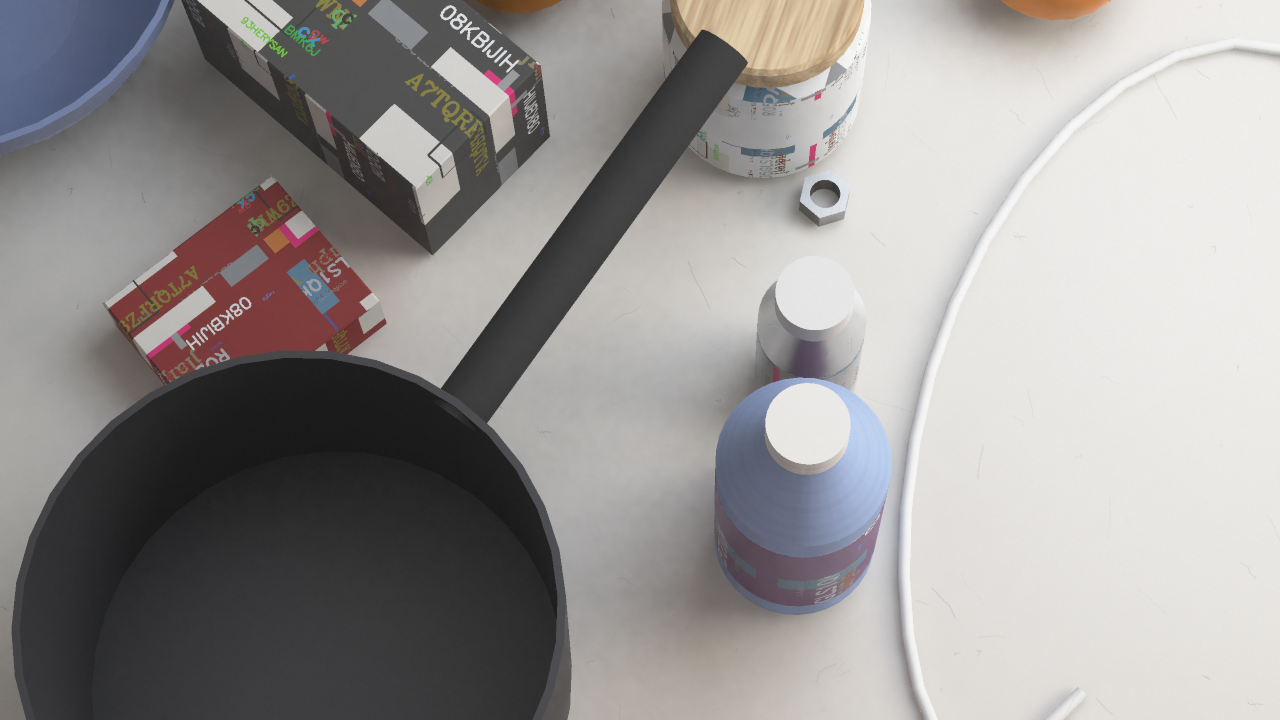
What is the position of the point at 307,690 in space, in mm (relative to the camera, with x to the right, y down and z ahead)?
(-132, 131, 1114)

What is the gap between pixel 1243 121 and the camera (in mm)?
1188

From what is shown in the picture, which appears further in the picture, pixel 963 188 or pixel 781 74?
pixel 963 188

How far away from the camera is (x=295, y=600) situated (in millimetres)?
1126

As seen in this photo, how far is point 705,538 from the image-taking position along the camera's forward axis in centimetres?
113.5

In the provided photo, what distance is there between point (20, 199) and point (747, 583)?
0.353 metres

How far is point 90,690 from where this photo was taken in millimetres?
1114

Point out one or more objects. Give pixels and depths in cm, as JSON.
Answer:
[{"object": "bottle", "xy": [799, 494], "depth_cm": 100.7}]

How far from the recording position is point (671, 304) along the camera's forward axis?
3.829ft

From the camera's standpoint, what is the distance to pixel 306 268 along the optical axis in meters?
1.144

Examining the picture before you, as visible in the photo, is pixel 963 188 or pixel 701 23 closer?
pixel 701 23

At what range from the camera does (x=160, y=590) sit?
1129 mm

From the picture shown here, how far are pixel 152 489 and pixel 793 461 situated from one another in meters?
0.273

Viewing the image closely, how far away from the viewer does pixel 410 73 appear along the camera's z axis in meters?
1.122

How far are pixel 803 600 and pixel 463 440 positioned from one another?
14.9 cm

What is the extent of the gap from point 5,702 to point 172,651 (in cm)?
6.9

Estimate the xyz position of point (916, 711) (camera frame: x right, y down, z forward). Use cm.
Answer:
(10.9, 13.9, 111.1)
